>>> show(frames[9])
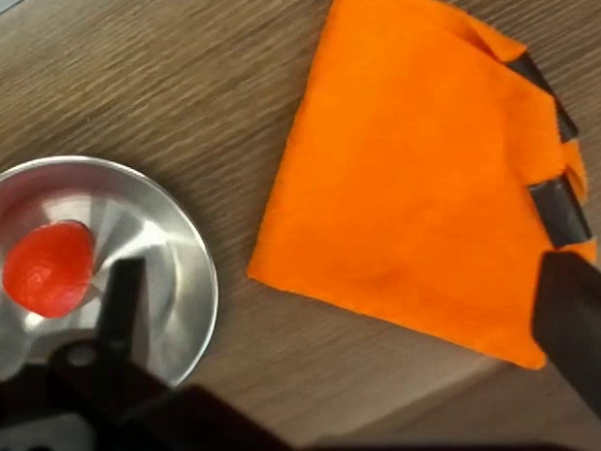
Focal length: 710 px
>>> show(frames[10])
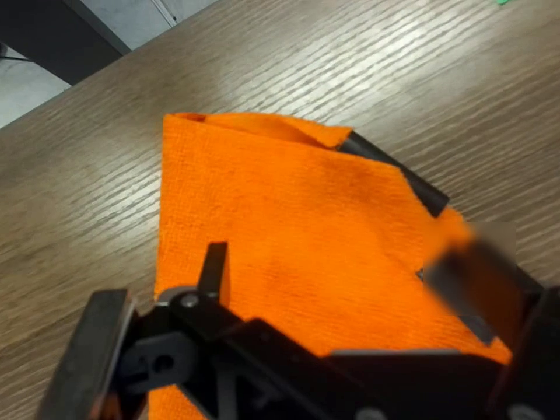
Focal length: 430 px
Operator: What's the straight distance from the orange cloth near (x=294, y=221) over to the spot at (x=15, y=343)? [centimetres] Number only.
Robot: 16.3
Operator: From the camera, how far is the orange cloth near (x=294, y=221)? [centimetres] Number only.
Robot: 21.0
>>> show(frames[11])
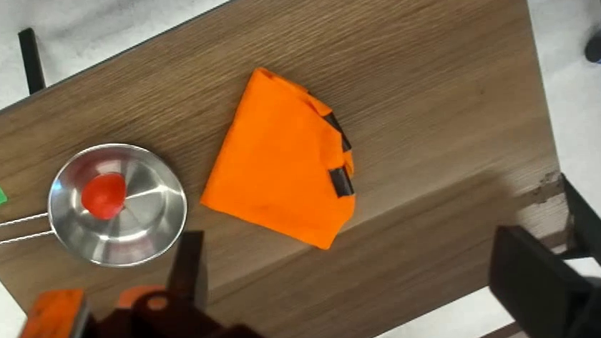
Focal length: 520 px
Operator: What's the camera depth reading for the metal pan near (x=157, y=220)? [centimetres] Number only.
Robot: 55.8
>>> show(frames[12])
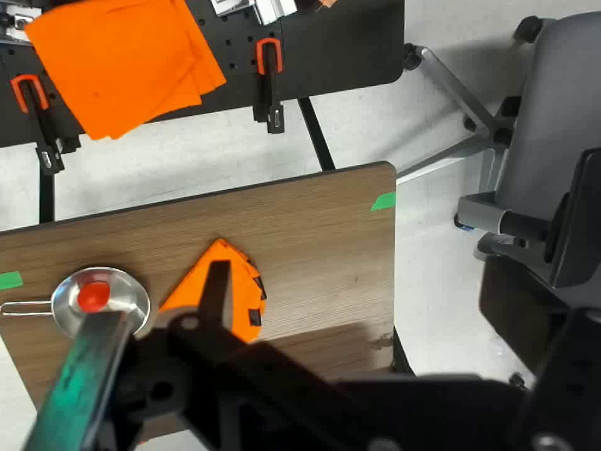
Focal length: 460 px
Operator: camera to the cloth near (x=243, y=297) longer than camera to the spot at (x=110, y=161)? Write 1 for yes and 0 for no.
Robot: 0
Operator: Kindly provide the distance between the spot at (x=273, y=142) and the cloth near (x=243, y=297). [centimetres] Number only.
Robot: 70.7
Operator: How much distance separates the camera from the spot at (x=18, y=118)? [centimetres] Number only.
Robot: 51.8
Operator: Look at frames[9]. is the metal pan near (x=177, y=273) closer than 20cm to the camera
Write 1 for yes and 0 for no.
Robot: 0
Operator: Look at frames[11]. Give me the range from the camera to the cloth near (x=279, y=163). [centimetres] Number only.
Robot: 56.5
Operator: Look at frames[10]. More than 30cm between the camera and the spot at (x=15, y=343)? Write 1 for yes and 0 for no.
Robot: 0
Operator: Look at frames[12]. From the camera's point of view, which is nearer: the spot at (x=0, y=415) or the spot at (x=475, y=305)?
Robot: spot at (x=0, y=415)
